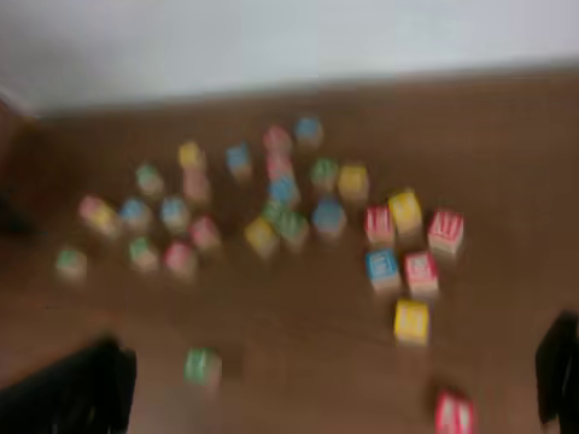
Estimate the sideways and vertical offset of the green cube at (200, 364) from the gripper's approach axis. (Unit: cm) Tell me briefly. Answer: Go 13.3 cm left and 27.1 cm down.
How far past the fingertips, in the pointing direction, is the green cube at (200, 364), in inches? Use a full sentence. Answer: Depth-wise, along the approach, the green cube at (200, 364) lies in front of the fingers by 10.4 in.
